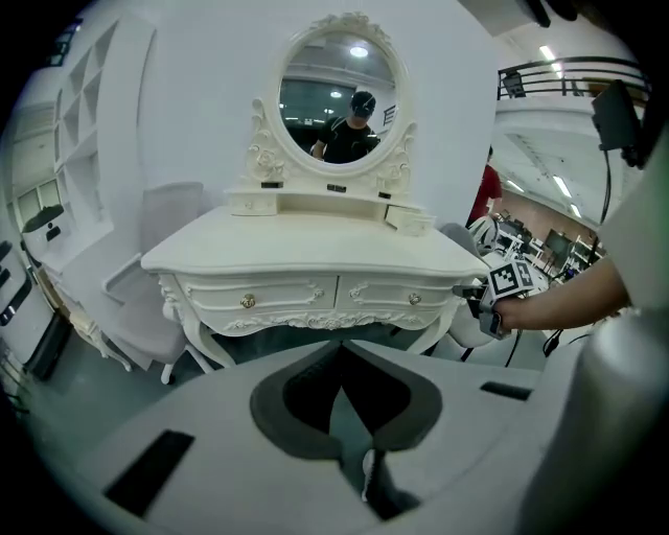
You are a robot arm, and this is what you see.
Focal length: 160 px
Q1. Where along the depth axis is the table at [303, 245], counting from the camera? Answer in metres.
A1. roughly 0.362 m

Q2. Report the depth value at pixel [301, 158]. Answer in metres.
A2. roughly 0.509 m

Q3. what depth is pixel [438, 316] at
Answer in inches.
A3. roughly 19.0 in

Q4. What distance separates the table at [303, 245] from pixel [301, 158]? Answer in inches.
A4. roughly 15.0 in

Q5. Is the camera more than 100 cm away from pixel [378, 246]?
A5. no

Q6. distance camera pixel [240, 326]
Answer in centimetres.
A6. roughly 36.6 cm

